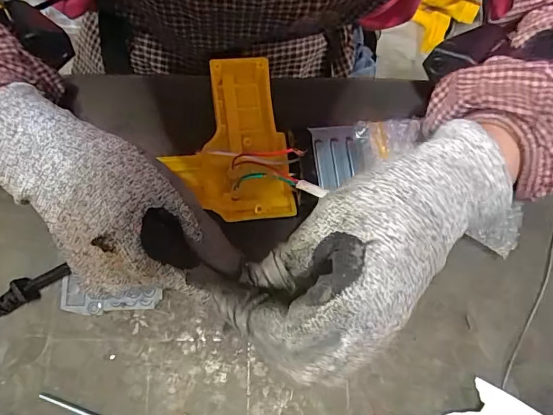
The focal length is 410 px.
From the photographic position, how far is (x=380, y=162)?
0.955ft

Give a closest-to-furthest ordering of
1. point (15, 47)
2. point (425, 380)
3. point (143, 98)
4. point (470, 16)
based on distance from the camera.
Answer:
point (15, 47) < point (425, 380) < point (143, 98) < point (470, 16)

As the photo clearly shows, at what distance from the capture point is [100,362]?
277 millimetres

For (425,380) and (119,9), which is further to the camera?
(119,9)

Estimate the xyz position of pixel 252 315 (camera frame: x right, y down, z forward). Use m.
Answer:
(-0.011, 0.049, 0.187)

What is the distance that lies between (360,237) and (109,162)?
0.130 meters

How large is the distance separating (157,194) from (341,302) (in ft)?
0.349

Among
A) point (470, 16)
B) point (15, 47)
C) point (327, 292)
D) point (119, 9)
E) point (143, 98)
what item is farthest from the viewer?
point (470, 16)

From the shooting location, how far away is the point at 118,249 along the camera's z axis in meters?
0.196

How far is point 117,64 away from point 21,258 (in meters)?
0.267

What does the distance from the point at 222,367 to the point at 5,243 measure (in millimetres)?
178

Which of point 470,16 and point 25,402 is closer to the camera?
point 25,402

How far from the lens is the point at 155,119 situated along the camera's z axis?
31.3cm

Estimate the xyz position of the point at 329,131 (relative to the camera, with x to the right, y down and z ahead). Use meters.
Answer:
(0.037, -0.053, 0.291)

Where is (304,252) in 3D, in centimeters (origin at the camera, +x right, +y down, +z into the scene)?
(1.4, 2.2, 20.4)

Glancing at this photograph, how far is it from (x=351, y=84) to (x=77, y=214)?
0.746ft

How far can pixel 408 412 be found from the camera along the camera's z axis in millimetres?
281

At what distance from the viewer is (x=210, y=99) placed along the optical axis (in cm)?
31.4

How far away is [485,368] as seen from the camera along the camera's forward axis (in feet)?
0.944

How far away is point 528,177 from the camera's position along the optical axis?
0.765 ft

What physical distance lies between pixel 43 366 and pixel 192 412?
106 millimetres

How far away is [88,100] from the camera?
1.027ft

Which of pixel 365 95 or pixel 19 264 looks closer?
pixel 19 264
